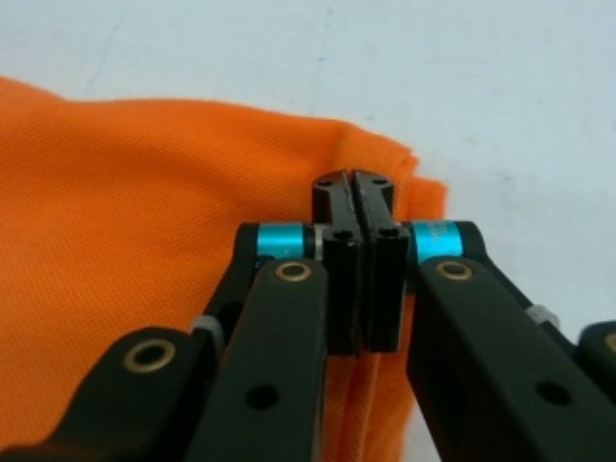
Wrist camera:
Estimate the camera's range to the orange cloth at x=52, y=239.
10.0 cm

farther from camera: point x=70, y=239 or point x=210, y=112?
point x=210, y=112

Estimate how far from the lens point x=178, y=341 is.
6.2 cm

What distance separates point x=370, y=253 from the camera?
8.5 cm

